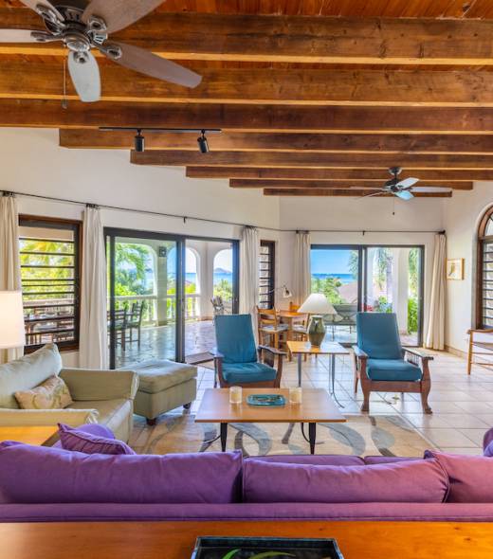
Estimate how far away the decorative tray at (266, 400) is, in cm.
296.3
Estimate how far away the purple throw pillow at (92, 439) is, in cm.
149.0
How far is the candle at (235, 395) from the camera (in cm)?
292.4
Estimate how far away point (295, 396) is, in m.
2.938
